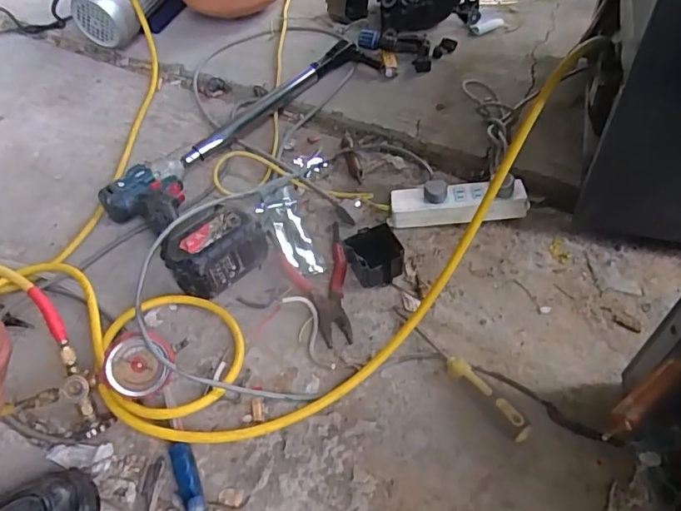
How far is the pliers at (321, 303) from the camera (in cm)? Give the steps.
Edges: (336, 222), (330, 348)
True span across the line of sight ≈ 16.7 cm
Span in pixels = √((336 - 330)² + (348 - 222)²) = 126 px
Focal length ≈ 520 px
Depth = focal length · true span / span in pixels = 520 · 16.7 / 126 = 68.9 cm
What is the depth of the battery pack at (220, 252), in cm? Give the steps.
Edges: (173, 277), (255, 218)
True span across the line of sight ≈ 13.5 cm
Span in pixels = √((255 - 173)² + (277 - 218)²) = 101 px
Depth = focal length · true span / span in pixels = 520 · 13.5 / 101 = 69.5 cm
